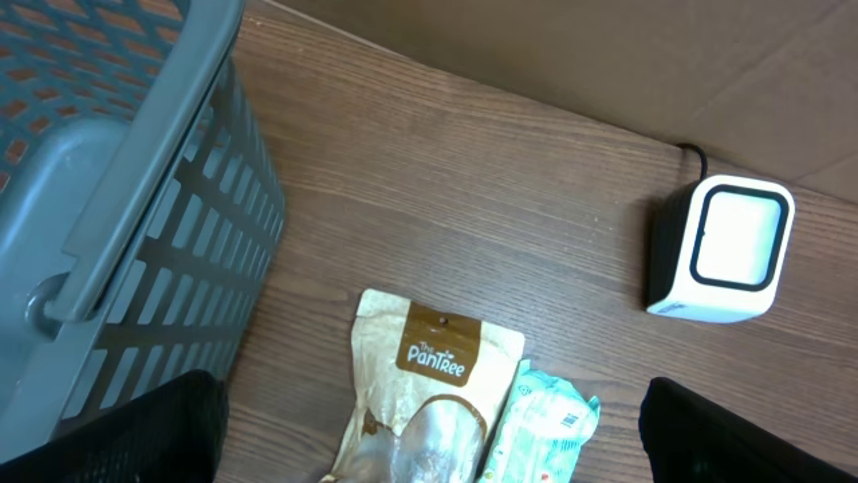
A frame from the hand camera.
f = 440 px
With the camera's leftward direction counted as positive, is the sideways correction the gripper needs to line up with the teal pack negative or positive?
negative
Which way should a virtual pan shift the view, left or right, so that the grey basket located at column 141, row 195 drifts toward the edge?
right
